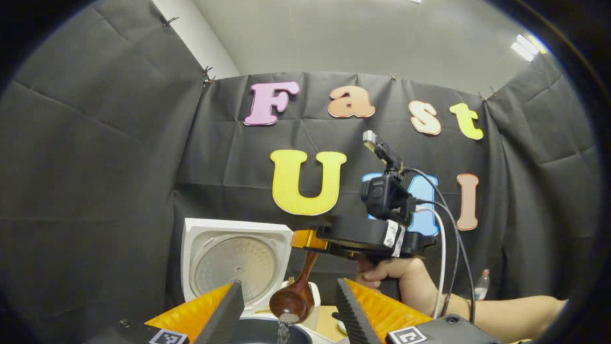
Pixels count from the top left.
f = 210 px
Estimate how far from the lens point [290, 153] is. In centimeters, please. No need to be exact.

101cm

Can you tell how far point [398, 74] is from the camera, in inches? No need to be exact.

88in

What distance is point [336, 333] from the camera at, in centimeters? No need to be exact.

52cm

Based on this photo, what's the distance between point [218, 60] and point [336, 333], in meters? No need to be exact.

2.75m

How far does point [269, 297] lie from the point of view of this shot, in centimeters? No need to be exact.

44cm

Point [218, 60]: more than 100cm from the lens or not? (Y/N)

Y

